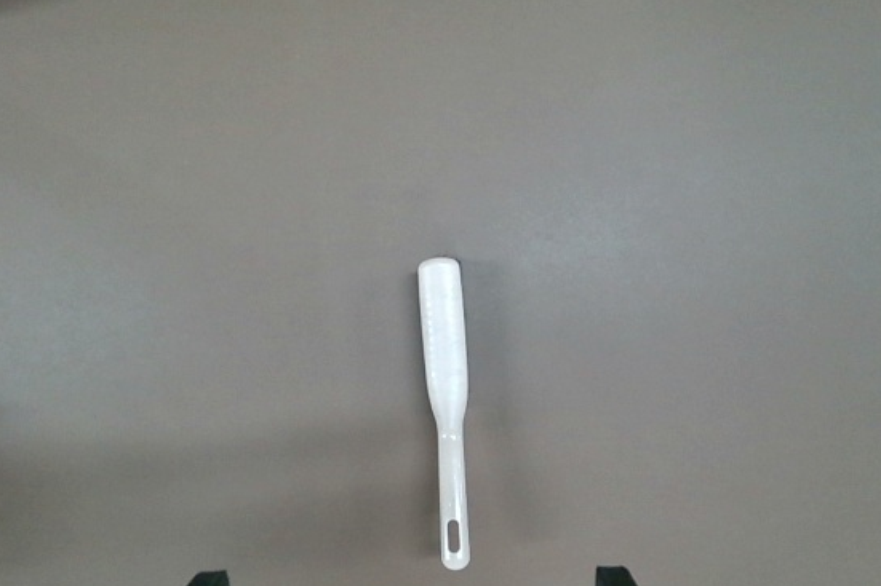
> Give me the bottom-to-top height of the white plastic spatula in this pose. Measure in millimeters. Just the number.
78
